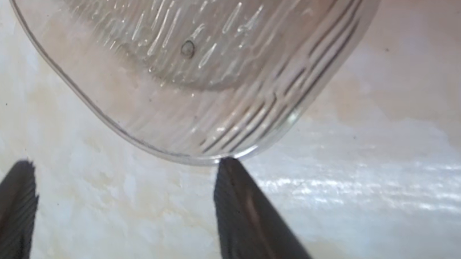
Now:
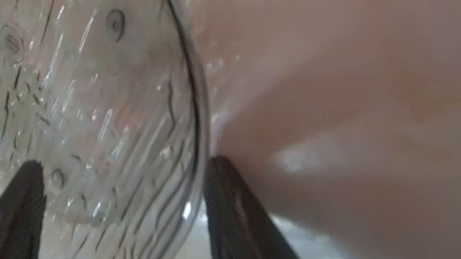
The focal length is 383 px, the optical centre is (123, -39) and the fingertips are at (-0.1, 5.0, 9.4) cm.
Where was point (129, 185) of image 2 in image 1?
[266, 45]
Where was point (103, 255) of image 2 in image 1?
[237, 107]
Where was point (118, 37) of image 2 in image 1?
out of view
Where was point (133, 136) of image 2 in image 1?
[274, 2]
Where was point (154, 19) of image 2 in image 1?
out of view
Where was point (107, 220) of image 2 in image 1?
[239, 79]
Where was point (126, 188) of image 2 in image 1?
[262, 48]
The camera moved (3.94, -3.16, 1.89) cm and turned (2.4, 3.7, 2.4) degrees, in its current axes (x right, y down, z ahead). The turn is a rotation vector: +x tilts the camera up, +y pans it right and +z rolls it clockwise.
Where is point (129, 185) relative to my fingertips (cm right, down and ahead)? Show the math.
Same point in image 1: (266, 45)
Lens distortion: small
With the camera's turn undone = (266, 45) rotated by (-2.4, -3.7, -2.4) degrees = (243, 54)
Shift in y = 54 − 185 = -131 px
Pixels from centre = 54 − (-39) = 93 px
Depth = (focal length × move down − pixels from centre × move ahead) ÷ shift = (383 × (-3.16) − 93 × 1.89) ÷ (-131) = (-1210.28 − 175.77) ÷ (-131) = -1386.05 ÷ (-131) = 10.6 cm
Right of the camera ≈ 0.2 cm
Down from the camera ≈ 5.8 cm
From the fingertips = (right, down, depth) − fingertips = (0.2, 5.8, 10.6) − (-0.1, 5.0, 9.4) = (0.3, 0.8, 1.2) cm
Would the fingertips close on that exact spot? maybe
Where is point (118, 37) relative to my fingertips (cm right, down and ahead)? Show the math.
Same point in image 1: out of view, so can't triangulate
Depth ≈ 10.5 cm
Right of the camera = (x − centre x) × depth ÷ focal length = (118 − 123) × 10.5 ÷ 383 = -0.1 cm
Down from the camera = (y − centre y) × depth ÷ focal length = (37 − (-39)) × 10.5 ÷ 383 = 2.1 cm
From the fingertips = (right, down, depth) − fingertips = (-0.1, 2.1, 10.5) − (-0.1, 5.0, 9.4) = (0.0, -2.9, 1.1) cm
Would the fingertips close on that exact spot? no
